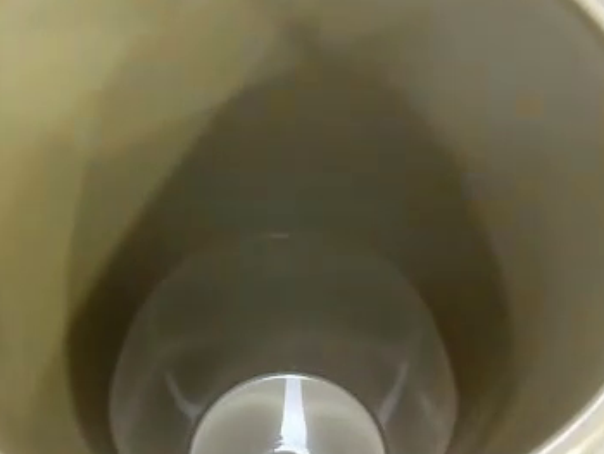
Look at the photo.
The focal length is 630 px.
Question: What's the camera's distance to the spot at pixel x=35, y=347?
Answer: Its depth is about 10 cm.

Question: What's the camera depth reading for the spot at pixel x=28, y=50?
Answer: I'd say 9 cm.

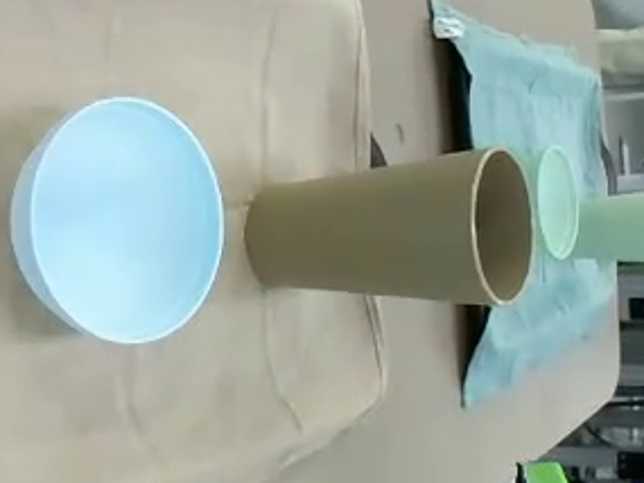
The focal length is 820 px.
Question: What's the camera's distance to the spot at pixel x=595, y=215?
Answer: Its depth is about 87 cm.

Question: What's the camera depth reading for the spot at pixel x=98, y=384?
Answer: I'd say 44 cm.

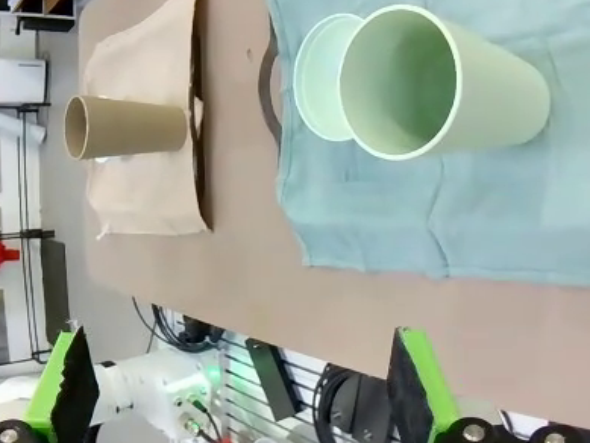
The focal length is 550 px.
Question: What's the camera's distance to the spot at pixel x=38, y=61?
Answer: Its depth is about 390 cm.

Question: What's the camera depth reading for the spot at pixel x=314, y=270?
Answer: I'd say 60 cm.

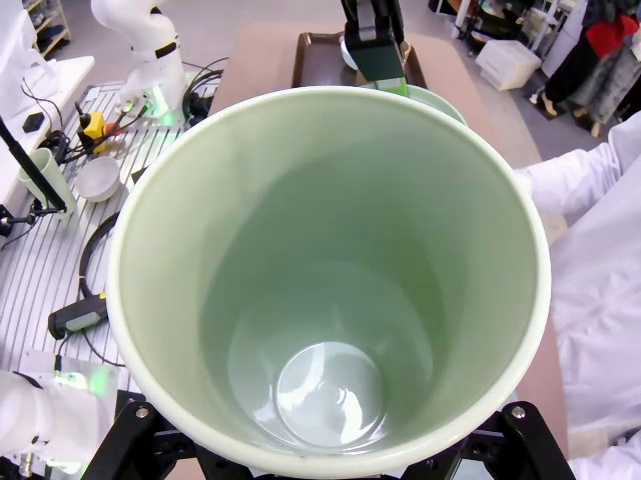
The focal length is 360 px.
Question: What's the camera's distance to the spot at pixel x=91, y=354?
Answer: Its depth is about 55 cm.

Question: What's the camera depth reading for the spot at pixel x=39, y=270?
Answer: I'd say 61 cm.

